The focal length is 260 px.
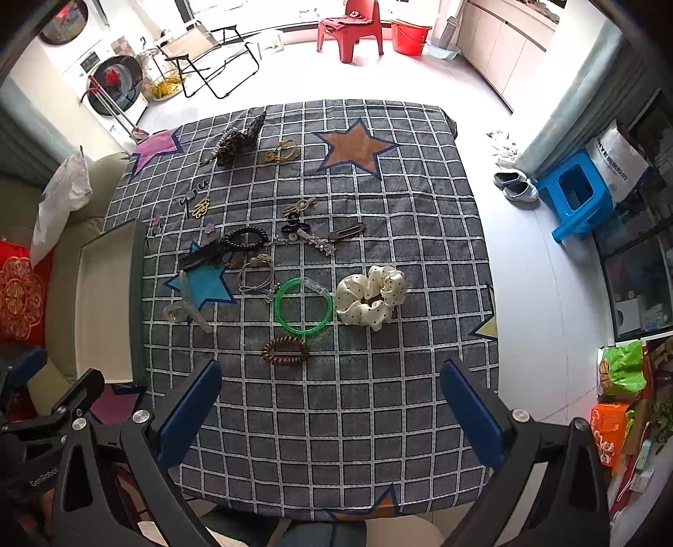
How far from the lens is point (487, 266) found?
0.35m

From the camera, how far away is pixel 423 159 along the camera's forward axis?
0.40 meters

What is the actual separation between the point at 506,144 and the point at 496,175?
315 millimetres

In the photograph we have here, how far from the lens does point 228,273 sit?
36.5cm

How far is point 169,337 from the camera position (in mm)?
345

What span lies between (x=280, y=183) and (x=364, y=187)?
13.6 cm

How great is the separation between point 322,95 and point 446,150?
121.5 cm

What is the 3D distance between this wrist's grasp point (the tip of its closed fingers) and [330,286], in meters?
0.23

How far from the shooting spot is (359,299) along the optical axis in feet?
1.07

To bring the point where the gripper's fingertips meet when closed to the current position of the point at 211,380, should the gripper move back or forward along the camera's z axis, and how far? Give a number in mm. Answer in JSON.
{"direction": "back", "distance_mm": 28}

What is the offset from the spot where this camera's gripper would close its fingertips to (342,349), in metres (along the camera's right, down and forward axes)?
(0.016, 0.045, 0.201)

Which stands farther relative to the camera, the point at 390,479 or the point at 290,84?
the point at 290,84

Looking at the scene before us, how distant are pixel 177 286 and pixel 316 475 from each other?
35.2cm

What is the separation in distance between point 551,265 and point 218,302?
4.366ft

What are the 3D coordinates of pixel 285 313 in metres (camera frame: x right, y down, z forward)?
(-0.059, 0.035, 0.346)

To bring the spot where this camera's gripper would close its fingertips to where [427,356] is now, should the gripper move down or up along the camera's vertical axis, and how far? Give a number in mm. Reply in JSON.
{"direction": "down", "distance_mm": 57}

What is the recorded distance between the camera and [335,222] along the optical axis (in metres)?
0.37

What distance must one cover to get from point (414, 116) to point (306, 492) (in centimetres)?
69.3

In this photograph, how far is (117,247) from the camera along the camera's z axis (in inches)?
15.26

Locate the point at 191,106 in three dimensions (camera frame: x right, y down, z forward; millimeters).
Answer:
(-968, -1271, 1293)

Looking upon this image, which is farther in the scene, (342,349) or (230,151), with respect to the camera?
(230,151)

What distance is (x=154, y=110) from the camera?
53.30 inches

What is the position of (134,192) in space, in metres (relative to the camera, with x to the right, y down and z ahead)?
(-0.434, -0.211, 0.428)

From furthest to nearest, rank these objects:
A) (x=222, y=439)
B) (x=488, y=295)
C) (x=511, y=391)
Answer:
(x=511, y=391)
(x=488, y=295)
(x=222, y=439)

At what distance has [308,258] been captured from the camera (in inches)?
14.31

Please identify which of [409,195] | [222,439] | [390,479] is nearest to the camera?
[390,479]

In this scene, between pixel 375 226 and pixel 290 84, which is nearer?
pixel 375 226
